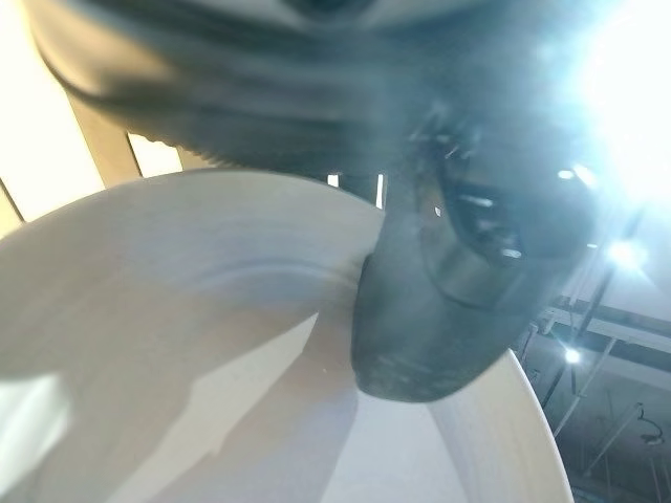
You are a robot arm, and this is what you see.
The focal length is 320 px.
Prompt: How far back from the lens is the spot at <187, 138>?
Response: 62 mm.

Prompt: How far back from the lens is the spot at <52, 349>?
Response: 52 mm.

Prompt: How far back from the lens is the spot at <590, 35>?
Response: 45 mm.

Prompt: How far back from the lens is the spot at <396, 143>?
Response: 53 mm.

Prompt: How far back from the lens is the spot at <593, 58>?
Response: 47 mm.

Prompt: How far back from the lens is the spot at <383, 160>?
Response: 56 mm.

